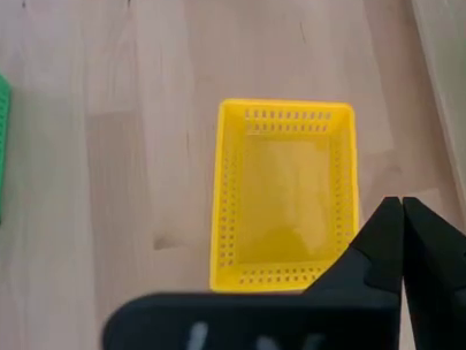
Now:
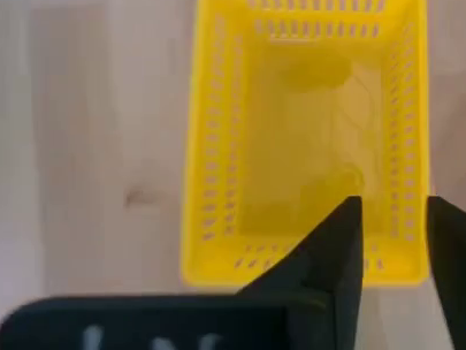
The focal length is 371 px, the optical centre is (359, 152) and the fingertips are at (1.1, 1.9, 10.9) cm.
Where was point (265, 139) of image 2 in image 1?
[253, 199]
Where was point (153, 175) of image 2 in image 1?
[173, 226]
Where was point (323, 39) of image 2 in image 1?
[291, 133]
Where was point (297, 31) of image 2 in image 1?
[275, 129]
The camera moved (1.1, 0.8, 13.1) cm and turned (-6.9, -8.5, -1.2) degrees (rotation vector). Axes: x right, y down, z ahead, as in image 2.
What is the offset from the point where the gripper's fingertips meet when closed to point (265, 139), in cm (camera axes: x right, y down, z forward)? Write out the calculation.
Same point in image 1: (253, 199)
Lens distortion: small
Corrected for the turn = (253, 199) rotated by (6.9, 8.5, 1.2) degrees = (311, 152)
Parallax in x = 311 − 265 = 46 px
Pixels from centre = 311 − 359 = -48 px
Depth = (focal length × move right − pixels from centre × move ahead) / parallax = (371 × 1.1 − (-48) × 13.1) / 46 = (408.1 − (-628.8)) / 46 = 1036.9 / 46 = 22.5 cm
Right of the camera = (x − centre x) × depth / focal length = (265 − 359) × 22.5 / 371 = -5.7 cm
Down from the camera = (y − centre y) × depth / focal length = (139 − 152) × 22.5 / 371 = -0.8 cm
Offset = (right, down, depth) − fingertips = (-5.7, -0.8, 22.5) − (1.1, 1.9, 10.9) = (-6.8, -2.7, 11.6) cm
Between the fingers? no
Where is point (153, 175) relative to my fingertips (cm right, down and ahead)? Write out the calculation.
Same point in image 1: (173, 226)
Lens distortion: small
Corrected for the turn = (173, 226) rotated by (6.9, 8.5, 1.2) degrees = (239, 174)
Parallax in x = 239 − 153 = 86 px
Pixels from centre = 239 − 359 = -120 px
Depth = (focal length × move right − pixels from centre × move ahead) / parallax = (371 × 1.1 − (-120) × 13.1) / 86 = (408.1 − (-1572)) / 86 = 1980.1 / 86 = 23.0 cm
Right of the camera = (x − centre x) × depth / focal length = (153 − 359) × 23.0 / 371 = -12.8 cm
Down from the camera = (y − centre y) × depth / focal length = (175 − 152) × 23.0 / 371 = 1.4 cm
Offset = (right, down, depth) − fingertips = (-12.8, 1.4, 23.0) − (1.1, 1.9, 10.9) = (-13.9, -0.5, 12.1) cm
Between the fingers? no
